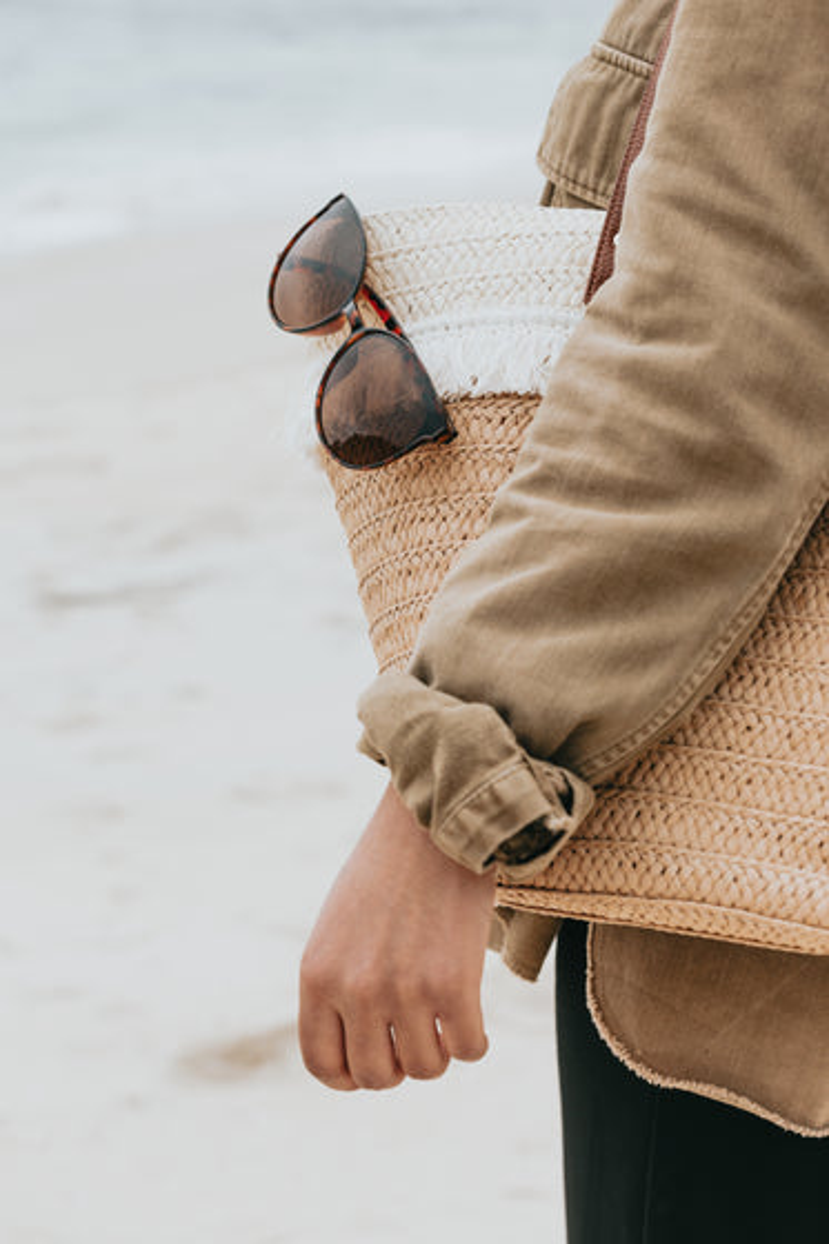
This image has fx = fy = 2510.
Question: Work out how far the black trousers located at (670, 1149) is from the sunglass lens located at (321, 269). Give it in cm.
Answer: 48.0cm

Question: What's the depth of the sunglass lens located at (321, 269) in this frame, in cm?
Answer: 129.2cm

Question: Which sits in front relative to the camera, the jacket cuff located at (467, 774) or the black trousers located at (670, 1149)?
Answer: the jacket cuff

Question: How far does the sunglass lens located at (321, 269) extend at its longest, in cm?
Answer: 7.1cm

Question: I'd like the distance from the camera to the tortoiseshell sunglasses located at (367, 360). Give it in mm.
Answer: 1234mm

